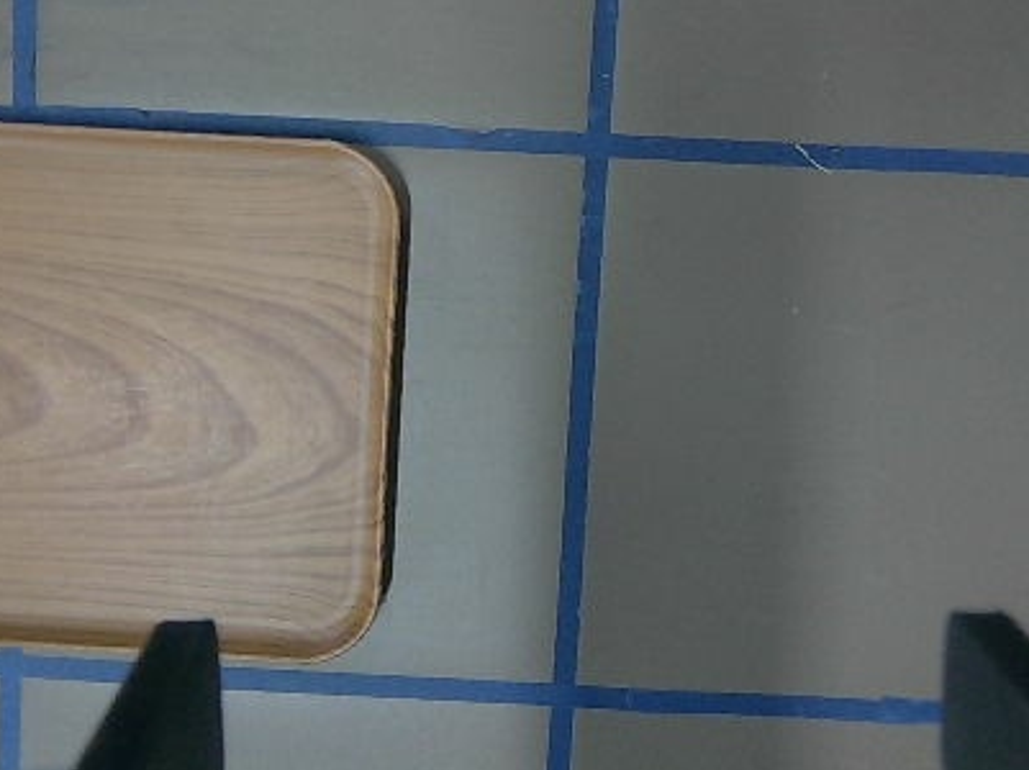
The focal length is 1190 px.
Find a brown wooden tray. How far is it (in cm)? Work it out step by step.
Location: (21, 383)
Edge pixels: (10, 640), (39, 125)
Apparent size = √((39 − 10)² + (640 − 125)²) = 516 px
True size ≈ 22.5 cm
Distance from the camera = focal length × true size / apparent size = 1190 × 22.5 / 516 = 51.9 cm
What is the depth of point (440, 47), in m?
0.502
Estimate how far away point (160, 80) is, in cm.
50.4
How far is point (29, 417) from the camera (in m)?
0.513
